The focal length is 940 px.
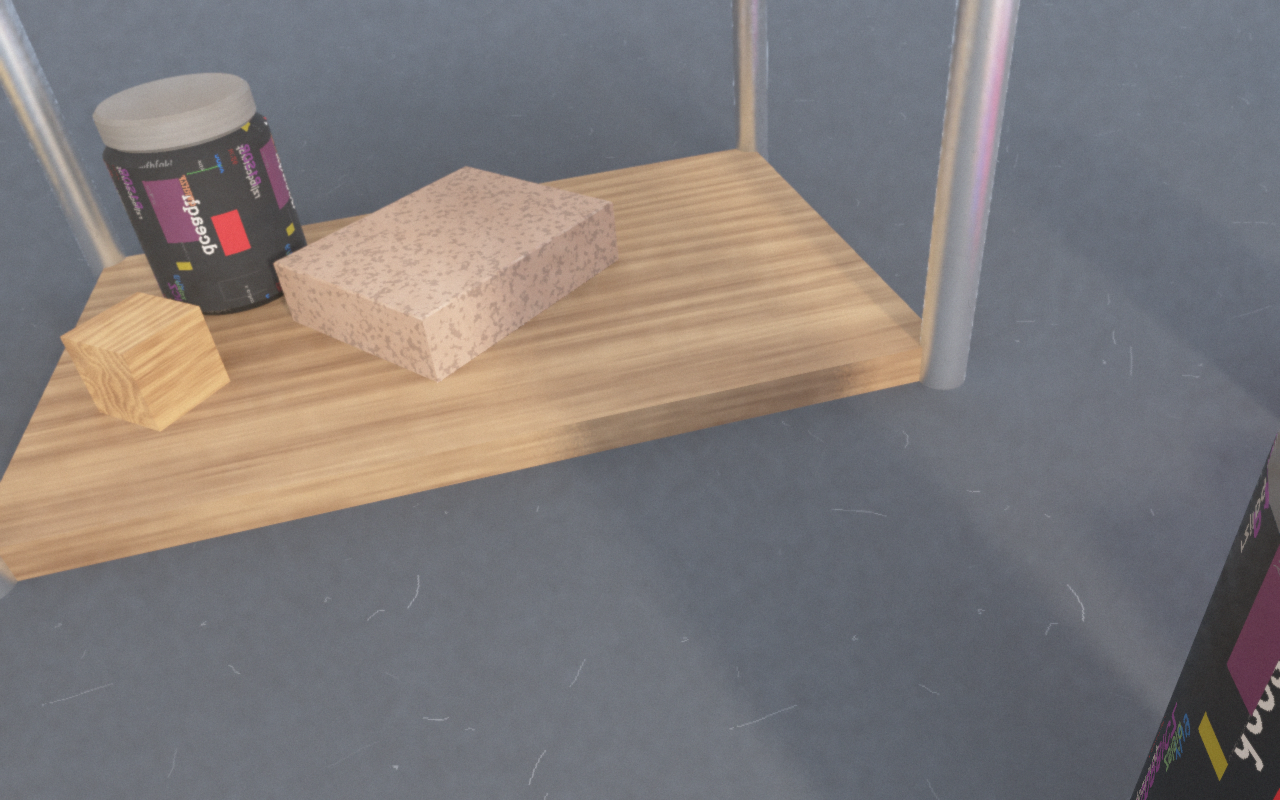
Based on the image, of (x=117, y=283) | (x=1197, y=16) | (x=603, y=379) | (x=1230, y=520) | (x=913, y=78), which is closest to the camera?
(x=1230, y=520)

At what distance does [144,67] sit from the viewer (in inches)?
36.89

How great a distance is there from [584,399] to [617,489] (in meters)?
0.04

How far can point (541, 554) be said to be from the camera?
1.117 feet

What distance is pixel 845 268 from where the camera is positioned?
0.46 meters

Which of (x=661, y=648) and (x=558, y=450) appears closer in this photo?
(x=661, y=648)

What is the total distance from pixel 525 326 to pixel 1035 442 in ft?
0.74

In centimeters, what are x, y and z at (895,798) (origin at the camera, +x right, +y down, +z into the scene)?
(6.9, 10.8, 25.4)

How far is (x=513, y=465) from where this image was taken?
1.242ft

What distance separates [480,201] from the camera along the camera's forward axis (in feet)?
1.56

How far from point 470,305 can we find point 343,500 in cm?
9.8

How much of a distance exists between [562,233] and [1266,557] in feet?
1.17

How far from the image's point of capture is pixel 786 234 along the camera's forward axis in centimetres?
49.0

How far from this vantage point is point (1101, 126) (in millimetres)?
613

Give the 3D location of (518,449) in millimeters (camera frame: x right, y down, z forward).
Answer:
(-48, 20, 375)

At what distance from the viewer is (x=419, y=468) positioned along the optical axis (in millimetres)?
368
